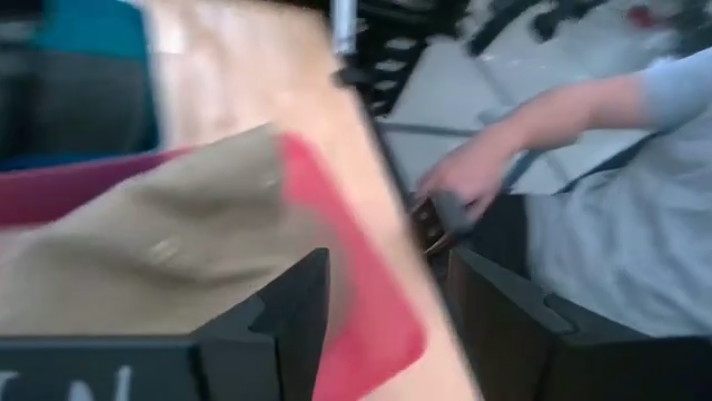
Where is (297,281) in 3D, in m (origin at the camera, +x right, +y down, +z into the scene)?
(-0.014, 0.018, 0.082)

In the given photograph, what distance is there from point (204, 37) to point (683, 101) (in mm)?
661

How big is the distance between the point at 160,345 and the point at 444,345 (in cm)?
28.9

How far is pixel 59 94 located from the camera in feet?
0.780

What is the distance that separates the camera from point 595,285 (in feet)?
1.835

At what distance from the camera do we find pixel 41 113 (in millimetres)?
229

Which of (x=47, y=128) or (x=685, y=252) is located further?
(x=685, y=252)

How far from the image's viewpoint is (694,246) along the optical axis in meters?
0.496

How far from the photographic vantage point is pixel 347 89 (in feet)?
1.553

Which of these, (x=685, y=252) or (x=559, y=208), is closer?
(x=685, y=252)

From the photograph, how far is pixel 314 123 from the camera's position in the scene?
409 mm

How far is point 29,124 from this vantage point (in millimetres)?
224

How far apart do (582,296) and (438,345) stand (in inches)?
15.81

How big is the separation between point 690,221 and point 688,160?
0.088m

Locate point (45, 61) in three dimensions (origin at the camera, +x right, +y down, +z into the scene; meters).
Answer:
(-0.209, -0.095, 0.238)

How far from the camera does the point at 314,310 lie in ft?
0.277

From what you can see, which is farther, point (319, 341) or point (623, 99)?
point (623, 99)

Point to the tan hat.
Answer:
(146, 256)
